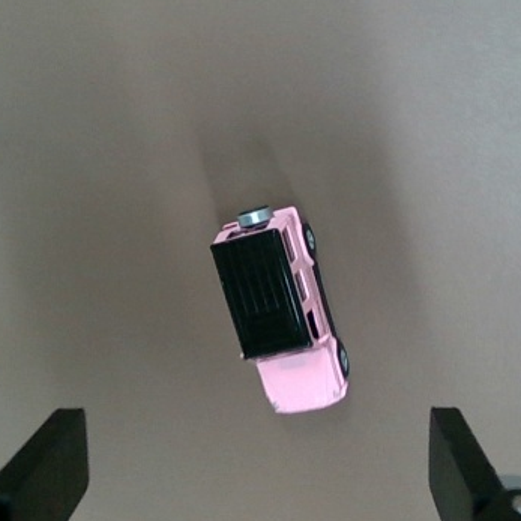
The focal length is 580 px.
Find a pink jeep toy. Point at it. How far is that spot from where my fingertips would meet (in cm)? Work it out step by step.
Where the fingertips would meet: pixel (259, 418), depth ≈ 16.4 cm
Pink jeep toy: pixel (263, 251), depth ≈ 32.4 cm
Forward = object depth - fingertip depth = 32.4 - 16.4 = 16.0 cm
Right of the fingertips ≈ -0.8 cm
Down from the fingertips ≈ -3.3 cm
Total distance = √(forward² + right² + down²) = √(16.0² + (-0.8)² + (-3.3)²) = 16.4 cm
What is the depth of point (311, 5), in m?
0.350
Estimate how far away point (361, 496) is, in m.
0.387
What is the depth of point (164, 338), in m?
0.402
